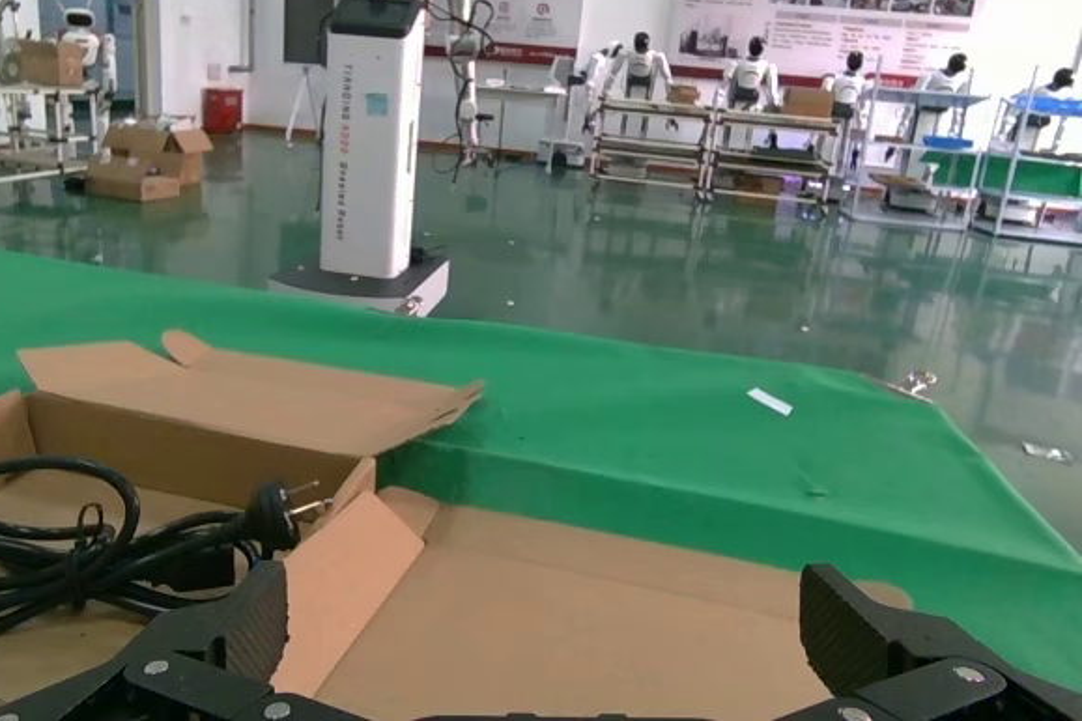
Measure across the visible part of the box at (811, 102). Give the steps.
Physical size ≈ 34.1 cm
Endpoints: (786, 99), (832, 105)
Size in the image = √((832 - 786)² + (105 - 99)²) = 46 px
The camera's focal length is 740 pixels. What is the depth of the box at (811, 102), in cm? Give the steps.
Depth = focal length × physical size / size in the image = 740 × 34.1 / 46 = 548.6 cm
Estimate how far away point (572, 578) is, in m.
0.42
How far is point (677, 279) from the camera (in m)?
3.85
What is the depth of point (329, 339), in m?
0.75
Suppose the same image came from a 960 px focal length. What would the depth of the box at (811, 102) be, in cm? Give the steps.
Depth = focal length × physical size / size in the image = 960 × 34.1 / 46 = 711.7 cm
